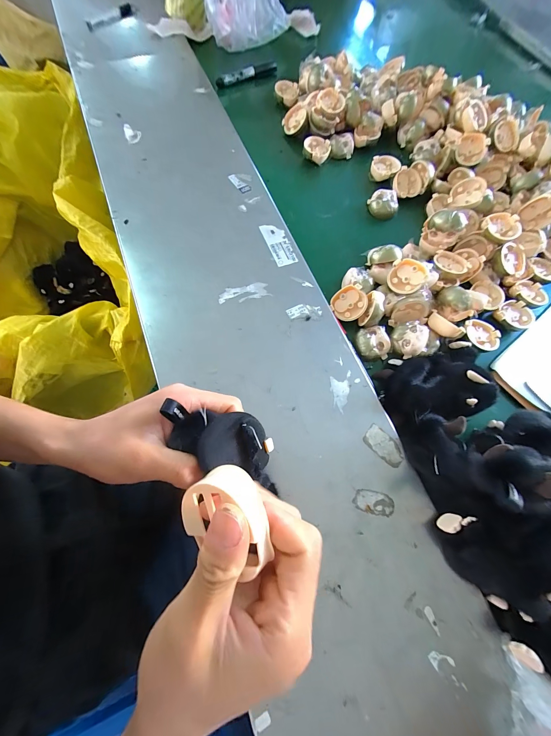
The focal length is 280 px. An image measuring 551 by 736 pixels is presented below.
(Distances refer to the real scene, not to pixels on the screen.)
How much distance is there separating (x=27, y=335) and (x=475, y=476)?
673 mm

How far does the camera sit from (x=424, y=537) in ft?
0.949

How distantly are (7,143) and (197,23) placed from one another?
1.703ft

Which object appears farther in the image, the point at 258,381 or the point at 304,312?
the point at 304,312

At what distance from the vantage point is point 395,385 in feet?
1.128

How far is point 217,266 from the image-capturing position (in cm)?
39.4

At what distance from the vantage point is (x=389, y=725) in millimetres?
239

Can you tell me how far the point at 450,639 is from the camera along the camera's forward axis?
10.23 inches

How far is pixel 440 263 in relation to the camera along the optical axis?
41.5 cm

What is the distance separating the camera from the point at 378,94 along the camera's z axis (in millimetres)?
531

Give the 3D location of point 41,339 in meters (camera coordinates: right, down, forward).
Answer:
(-0.409, -0.050, 0.487)

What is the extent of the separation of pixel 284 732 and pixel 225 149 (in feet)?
2.370

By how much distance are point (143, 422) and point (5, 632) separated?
243 mm

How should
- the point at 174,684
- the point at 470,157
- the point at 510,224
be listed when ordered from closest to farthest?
the point at 174,684 < the point at 510,224 < the point at 470,157

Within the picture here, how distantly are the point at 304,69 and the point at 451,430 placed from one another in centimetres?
72.9

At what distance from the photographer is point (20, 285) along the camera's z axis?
730 millimetres

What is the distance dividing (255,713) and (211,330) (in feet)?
1.208

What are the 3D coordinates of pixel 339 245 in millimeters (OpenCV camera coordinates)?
(105, -199, 455)

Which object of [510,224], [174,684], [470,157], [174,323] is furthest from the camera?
[470,157]

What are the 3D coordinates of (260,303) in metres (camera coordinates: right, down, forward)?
(-0.020, -0.086, 0.376)

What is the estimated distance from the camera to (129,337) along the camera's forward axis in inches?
19.55

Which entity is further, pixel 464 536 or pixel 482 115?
pixel 482 115

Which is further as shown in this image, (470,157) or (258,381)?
(470,157)
